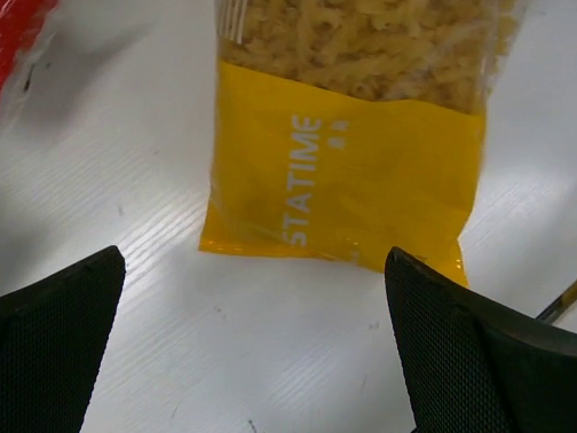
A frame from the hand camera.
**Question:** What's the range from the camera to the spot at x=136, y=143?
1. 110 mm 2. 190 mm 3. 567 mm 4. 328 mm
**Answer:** 4

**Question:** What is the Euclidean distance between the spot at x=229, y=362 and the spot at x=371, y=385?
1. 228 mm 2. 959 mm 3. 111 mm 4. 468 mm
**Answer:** 3

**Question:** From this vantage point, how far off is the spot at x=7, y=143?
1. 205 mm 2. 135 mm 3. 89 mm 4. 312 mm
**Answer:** 4

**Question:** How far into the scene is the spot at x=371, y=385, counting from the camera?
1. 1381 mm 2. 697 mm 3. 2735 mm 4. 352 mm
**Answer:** 4

